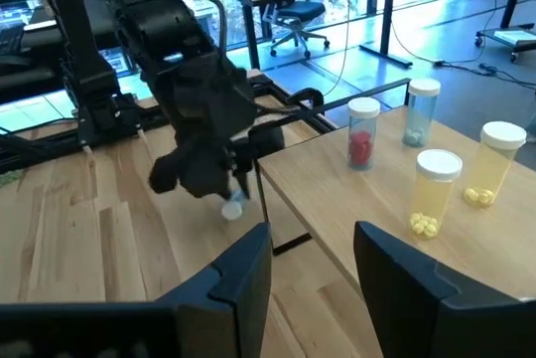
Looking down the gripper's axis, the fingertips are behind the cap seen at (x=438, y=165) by 92 mm.
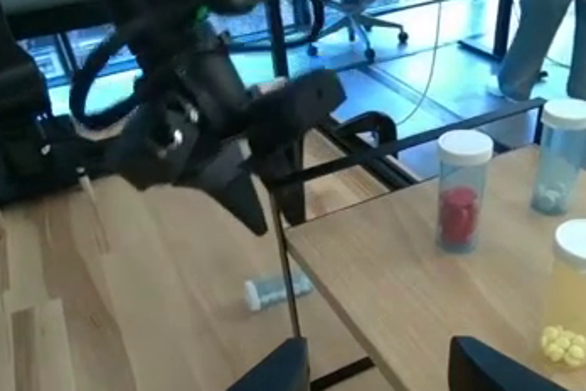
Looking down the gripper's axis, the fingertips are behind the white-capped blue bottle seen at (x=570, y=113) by 197 mm.
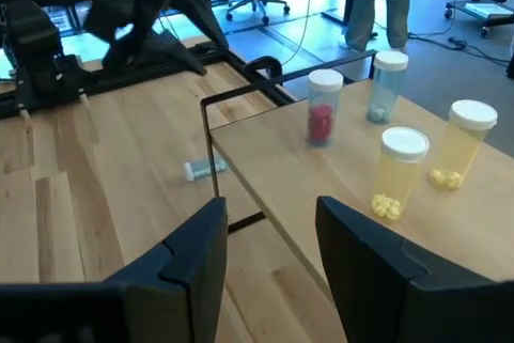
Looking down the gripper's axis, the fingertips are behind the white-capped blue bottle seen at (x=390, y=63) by 195 mm.
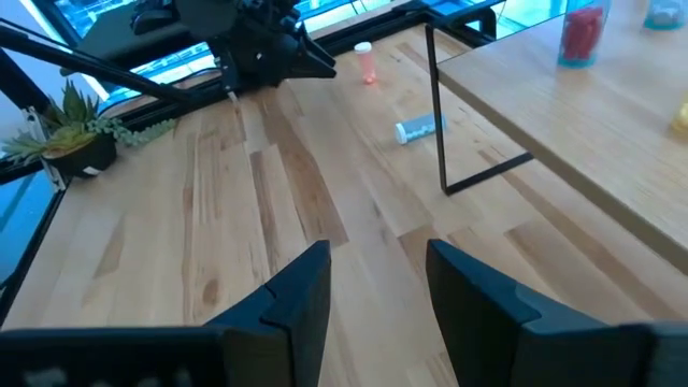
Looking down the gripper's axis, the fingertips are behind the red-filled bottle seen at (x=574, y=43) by 154 mm.
